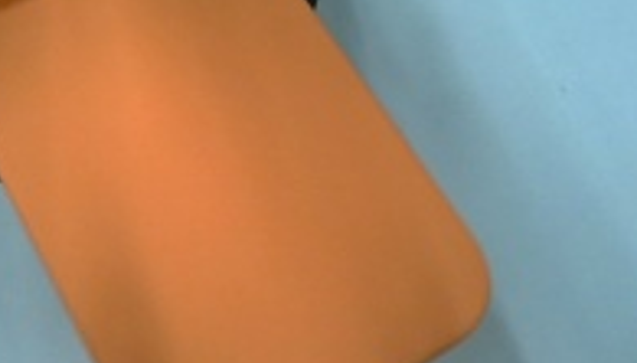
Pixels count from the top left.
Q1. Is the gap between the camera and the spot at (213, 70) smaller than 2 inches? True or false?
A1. false

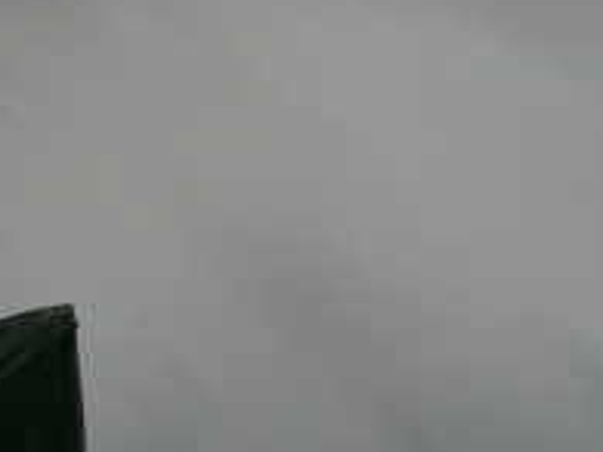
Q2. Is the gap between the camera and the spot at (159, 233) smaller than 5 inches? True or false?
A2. false

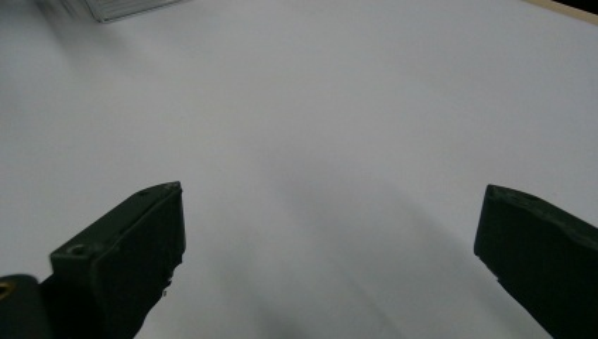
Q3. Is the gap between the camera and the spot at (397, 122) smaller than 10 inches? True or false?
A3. true

